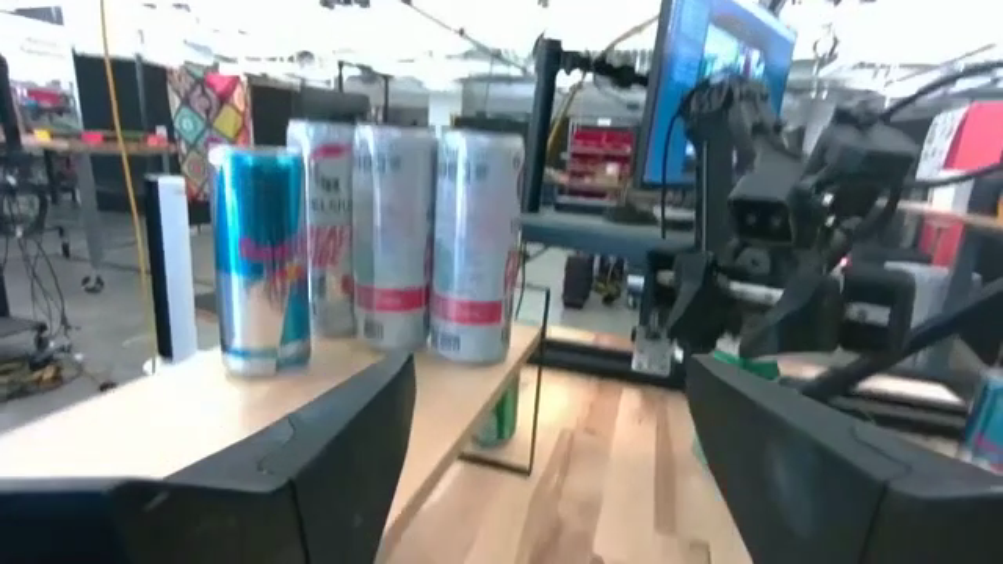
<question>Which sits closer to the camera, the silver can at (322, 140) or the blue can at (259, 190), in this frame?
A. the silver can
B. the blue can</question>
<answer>B</answer>
